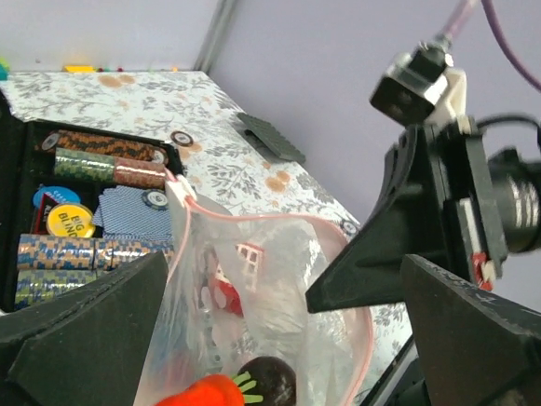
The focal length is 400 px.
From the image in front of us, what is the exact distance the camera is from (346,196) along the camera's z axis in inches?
32.79

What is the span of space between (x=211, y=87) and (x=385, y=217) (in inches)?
29.90

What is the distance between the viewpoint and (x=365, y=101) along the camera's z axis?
2.477ft

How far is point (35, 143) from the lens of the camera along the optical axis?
0.521 meters

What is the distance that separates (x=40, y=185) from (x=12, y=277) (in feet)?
0.496

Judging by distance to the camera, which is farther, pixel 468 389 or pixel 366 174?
pixel 366 174

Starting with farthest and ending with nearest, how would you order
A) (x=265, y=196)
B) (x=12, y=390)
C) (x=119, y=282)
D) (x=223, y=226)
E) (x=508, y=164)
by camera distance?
(x=265, y=196) → (x=508, y=164) → (x=223, y=226) → (x=119, y=282) → (x=12, y=390)

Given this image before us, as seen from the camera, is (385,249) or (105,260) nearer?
(385,249)

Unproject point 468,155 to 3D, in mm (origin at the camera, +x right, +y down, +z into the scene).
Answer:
(107, -25, 212)

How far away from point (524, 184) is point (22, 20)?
0.720m

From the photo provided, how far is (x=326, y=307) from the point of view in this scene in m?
0.218

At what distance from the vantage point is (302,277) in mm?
226

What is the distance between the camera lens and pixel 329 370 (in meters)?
0.220

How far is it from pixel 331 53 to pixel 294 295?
0.651 m

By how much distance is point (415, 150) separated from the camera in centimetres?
23.0

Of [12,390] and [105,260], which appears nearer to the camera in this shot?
[12,390]

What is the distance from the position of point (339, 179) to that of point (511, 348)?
77.2cm

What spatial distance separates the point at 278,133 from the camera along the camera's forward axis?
886 mm

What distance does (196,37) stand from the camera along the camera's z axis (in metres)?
0.898

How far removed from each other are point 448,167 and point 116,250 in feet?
1.149

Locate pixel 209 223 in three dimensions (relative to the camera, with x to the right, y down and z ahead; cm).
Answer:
(-3.1, 1.1, 20.7)

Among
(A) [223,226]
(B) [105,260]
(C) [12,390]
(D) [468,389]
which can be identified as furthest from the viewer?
(B) [105,260]

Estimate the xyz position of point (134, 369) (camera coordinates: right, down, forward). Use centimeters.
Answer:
(-4.1, 5.0, 12.1)
